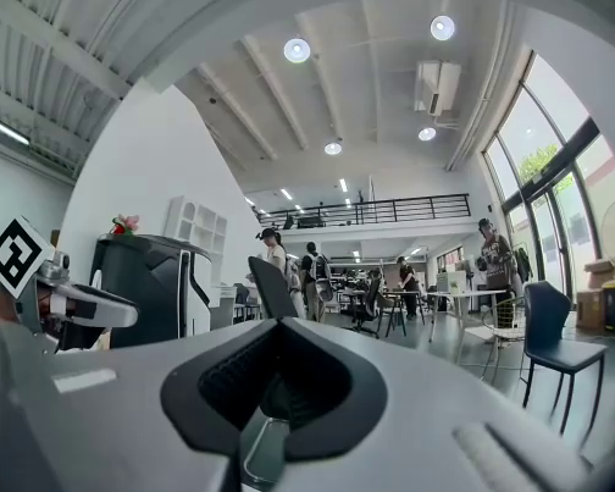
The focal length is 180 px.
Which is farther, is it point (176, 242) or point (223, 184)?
point (223, 184)

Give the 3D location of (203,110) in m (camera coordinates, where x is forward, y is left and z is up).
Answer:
(3.916, 2.868, 3.836)

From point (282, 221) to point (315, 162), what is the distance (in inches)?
95.87

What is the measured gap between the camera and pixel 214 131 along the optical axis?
469.1 cm

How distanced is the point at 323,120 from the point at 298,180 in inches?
85.70

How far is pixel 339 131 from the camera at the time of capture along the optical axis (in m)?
5.11

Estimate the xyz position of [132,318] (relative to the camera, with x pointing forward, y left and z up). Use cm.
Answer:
(15.0, 19.4, -8.8)

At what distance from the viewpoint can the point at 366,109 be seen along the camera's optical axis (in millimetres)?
4356

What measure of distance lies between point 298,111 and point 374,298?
5197mm

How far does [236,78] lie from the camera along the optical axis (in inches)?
132.68

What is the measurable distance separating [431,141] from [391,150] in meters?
1.35

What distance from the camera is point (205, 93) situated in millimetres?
3440

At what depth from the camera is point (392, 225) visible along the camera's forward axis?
5037 mm

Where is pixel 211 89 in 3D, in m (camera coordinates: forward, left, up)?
(3.386, 2.353, 4.010)

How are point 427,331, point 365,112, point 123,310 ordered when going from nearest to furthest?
point 123,310
point 427,331
point 365,112

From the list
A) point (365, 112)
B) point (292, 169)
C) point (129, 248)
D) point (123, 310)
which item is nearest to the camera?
point (123, 310)

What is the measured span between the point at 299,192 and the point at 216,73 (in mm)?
4679

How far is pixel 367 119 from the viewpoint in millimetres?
4662

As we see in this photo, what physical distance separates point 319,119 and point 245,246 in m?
4.33

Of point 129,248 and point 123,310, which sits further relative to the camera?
point 129,248

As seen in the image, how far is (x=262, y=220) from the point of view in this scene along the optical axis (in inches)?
277.66

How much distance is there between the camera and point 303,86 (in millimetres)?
3857
